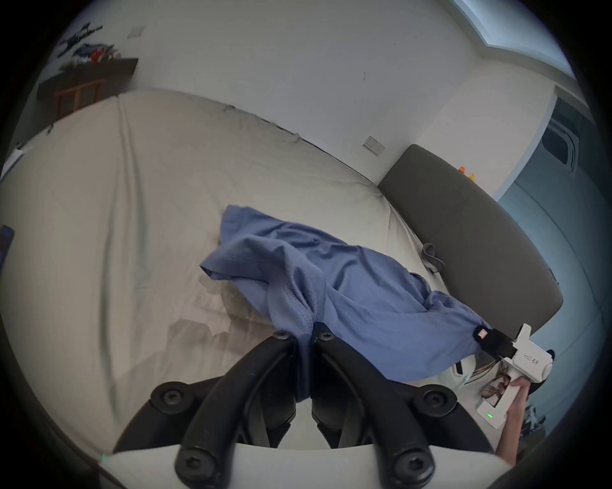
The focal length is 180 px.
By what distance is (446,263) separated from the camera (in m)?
0.769

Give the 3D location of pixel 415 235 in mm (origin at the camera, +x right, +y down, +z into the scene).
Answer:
(673, -60, 990)

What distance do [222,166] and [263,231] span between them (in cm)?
28.4

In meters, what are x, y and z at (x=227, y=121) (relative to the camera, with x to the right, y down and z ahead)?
(-0.375, -0.593, 0.679)

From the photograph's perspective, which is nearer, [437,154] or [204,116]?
[204,116]

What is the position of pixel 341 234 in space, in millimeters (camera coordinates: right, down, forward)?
(96, -29, 488)

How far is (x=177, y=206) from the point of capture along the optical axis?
0.257 meters

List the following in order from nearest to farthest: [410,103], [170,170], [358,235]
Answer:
[170,170], [358,235], [410,103]

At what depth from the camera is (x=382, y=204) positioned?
40.23 inches

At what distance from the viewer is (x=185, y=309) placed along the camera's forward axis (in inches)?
6.91

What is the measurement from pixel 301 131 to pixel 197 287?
1.269m

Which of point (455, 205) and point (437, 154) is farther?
point (437, 154)

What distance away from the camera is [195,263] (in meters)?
0.221

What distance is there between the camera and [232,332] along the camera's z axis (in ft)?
0.627

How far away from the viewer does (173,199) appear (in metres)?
0.261

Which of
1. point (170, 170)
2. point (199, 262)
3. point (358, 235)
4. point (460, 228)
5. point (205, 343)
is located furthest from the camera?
point (460, 228)

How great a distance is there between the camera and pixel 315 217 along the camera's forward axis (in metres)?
0.475

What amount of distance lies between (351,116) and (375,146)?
31.5 centimetres

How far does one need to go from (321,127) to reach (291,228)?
118.6cm

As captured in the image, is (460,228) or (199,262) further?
(460,228)

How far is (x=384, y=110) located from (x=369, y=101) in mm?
141

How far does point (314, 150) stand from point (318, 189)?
0.600 metres

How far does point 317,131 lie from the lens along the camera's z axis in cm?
113.9
